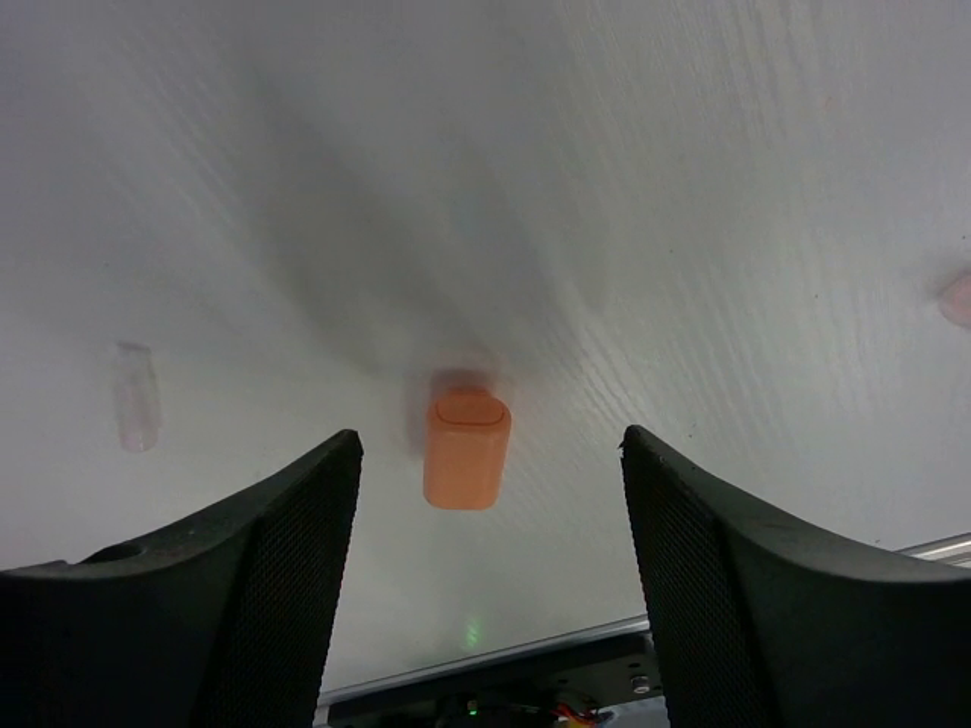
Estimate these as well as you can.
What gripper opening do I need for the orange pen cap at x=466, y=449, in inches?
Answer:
Roughly 0.9 in.
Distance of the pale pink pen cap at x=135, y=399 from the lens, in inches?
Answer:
Roughly 6.7 in.
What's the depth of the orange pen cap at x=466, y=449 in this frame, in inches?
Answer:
Roughly 6.4 in.
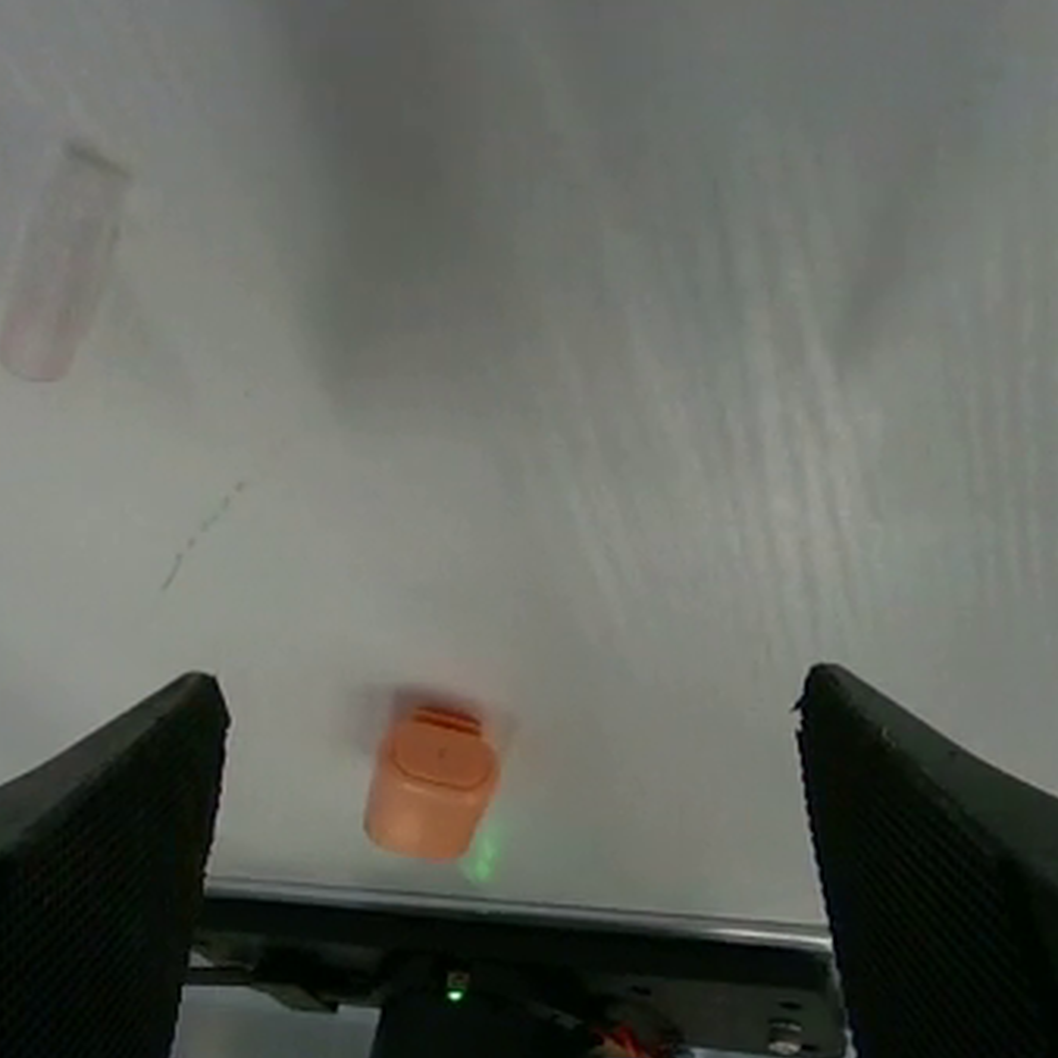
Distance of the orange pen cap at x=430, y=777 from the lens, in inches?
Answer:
Roughly 9.1 in.
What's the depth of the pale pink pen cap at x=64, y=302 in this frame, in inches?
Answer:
Roughly 6.3 in.
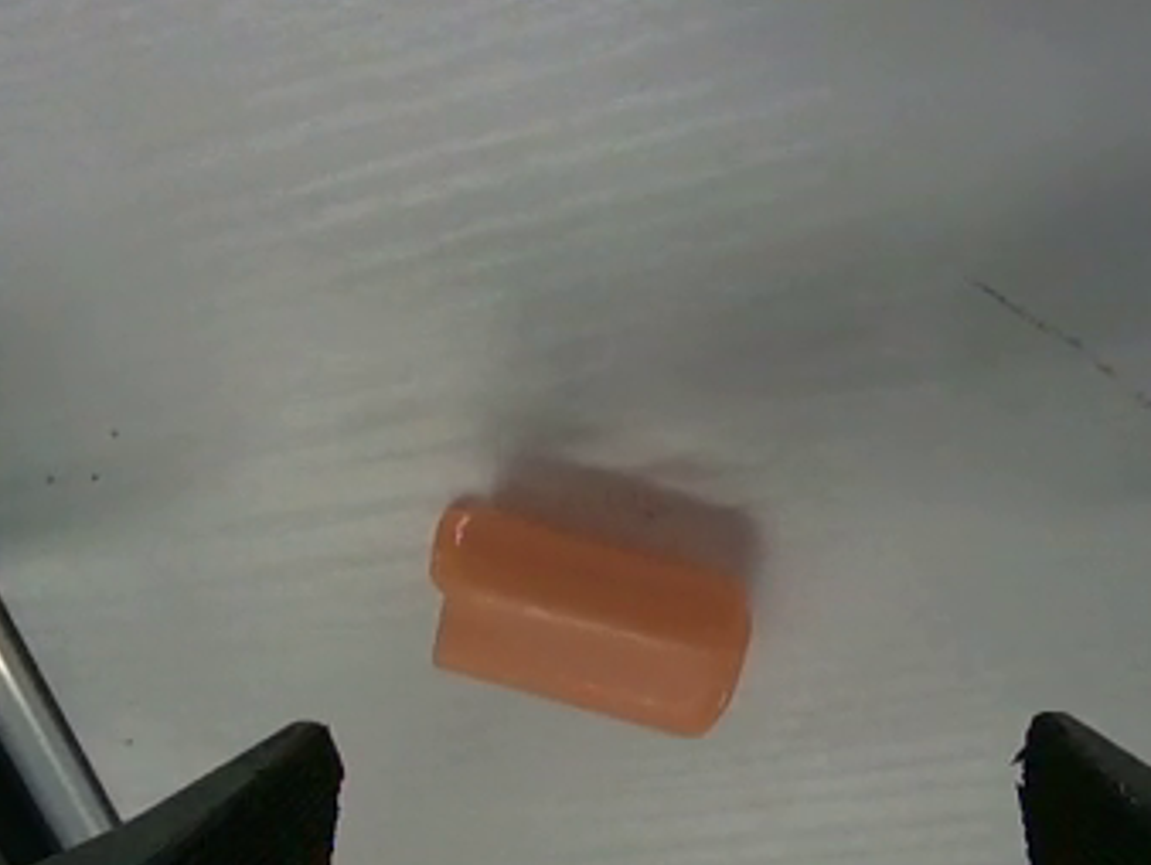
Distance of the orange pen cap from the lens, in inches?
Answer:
Roughly 6.9 in.
